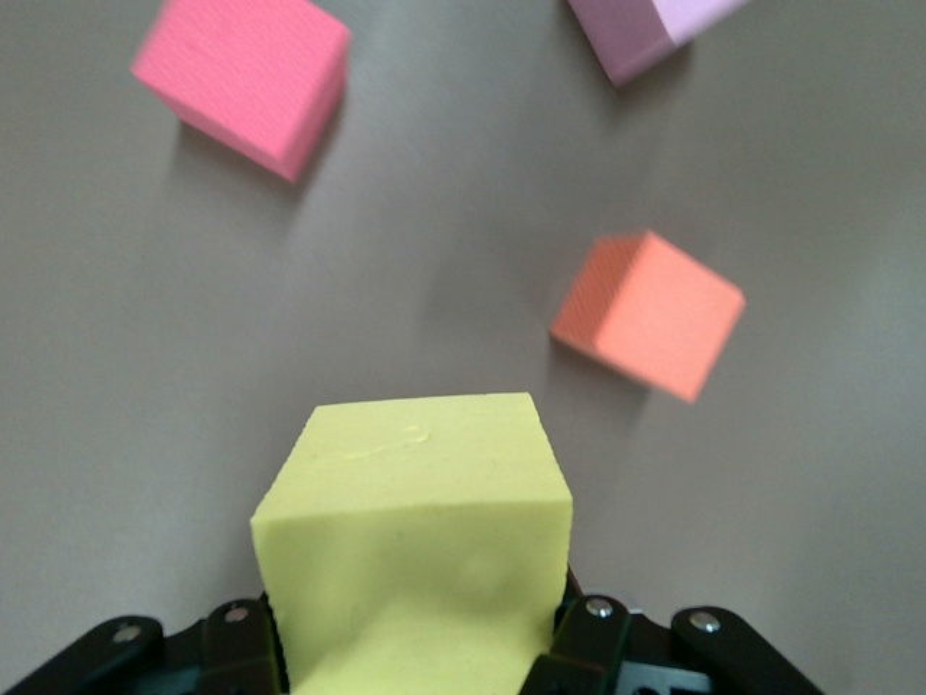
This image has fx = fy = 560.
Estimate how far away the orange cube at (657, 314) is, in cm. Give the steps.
Actual size ~ 8.5 cm
Endpoints: (579, 273), (722, 348)
Size in pixels = sqrt((722 - 579)**2 + (348 - 273)**2) = 161 px
Depth = focal length * actual size / size in pixels = 560 * 8.5 / 161 = 29.6 cm
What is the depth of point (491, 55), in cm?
29.6
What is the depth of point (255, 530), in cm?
10.3
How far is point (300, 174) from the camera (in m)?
0.283
